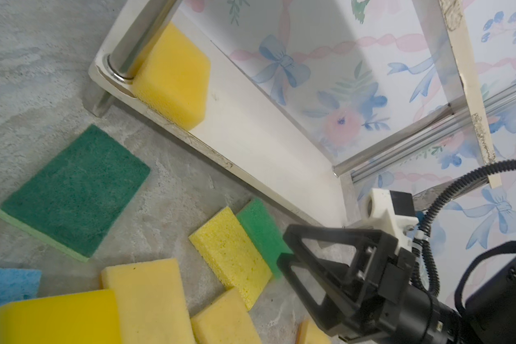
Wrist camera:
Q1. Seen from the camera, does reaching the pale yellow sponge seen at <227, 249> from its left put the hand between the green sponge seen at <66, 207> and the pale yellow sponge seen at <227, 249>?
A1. yes

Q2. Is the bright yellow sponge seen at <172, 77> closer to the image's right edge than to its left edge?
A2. no

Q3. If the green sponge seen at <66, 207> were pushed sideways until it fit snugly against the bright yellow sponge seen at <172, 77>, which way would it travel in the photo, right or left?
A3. right

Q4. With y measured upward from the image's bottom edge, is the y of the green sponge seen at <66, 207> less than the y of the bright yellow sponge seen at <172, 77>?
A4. yes

